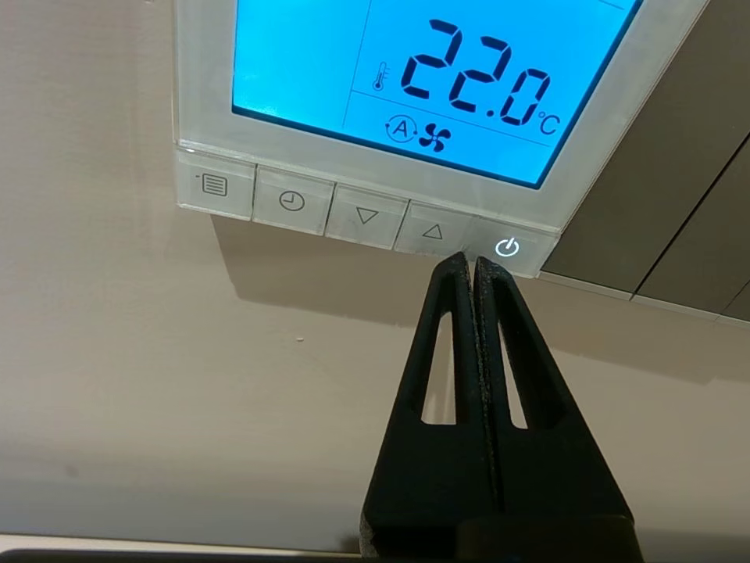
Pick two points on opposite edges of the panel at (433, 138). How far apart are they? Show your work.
Real span ~ 8.9 cm
Opposite edges: (175, 138), (619, 138)
Apparent span = 619 - 175 = 444 px
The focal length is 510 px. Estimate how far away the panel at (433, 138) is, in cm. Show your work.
Depth = focal length * real span / apparent span = 510 * 8.9 / 444 = 10.2 cm
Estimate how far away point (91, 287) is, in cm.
14.7
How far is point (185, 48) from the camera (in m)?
0.09
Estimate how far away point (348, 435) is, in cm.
21.0
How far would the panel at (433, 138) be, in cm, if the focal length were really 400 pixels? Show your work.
Depth = focal length * real span / apparent span = 400 * 8.9 / 444 = 8.0 cm
